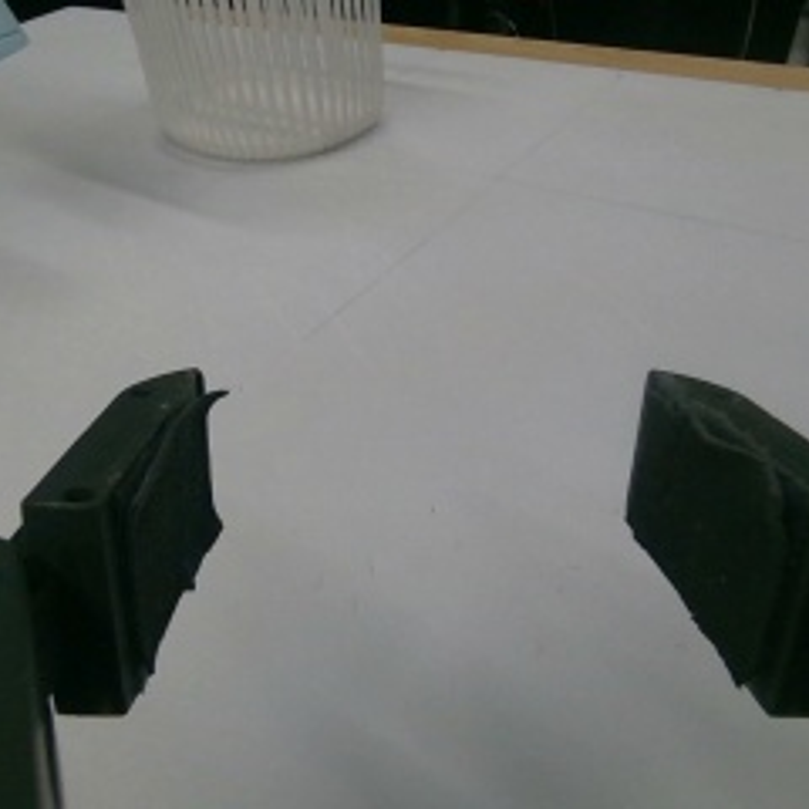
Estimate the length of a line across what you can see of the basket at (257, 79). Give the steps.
Actual size ≈ 11.7 cm
Edge pixels: (146, 80), (382, 80)
Size in pixels = 382 − 146 = 236 px
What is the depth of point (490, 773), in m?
0.140
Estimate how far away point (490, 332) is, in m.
0.241
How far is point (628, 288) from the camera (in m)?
0.251
